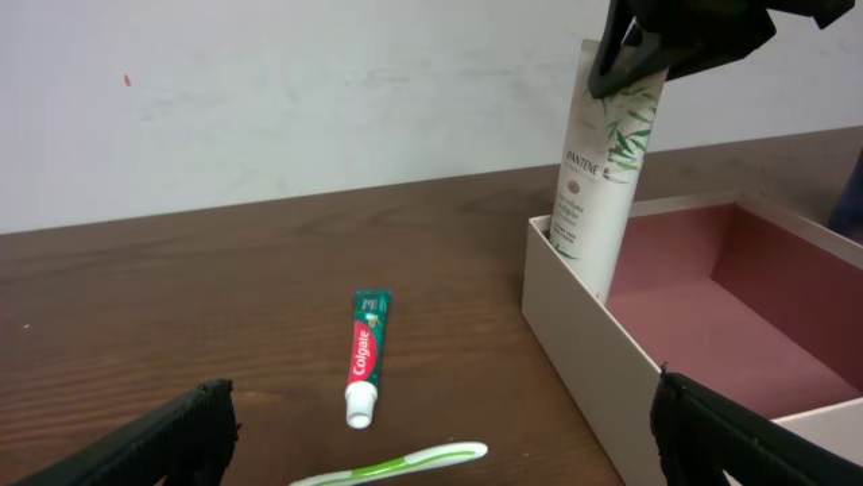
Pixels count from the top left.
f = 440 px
Query: If the camera focused exactly on the toothpaste tube located at [370, 299], would the toothbrush located at [448, 454] be blurred because it lies in front of the focus or behind the focus?
Result: in front of the focus
Query: If this image were a map with north pointing down, which of the toothbrush located at [448, 454] or the toothpaste tube located at [370, 299] would lie further north?
Result: the toothbrush
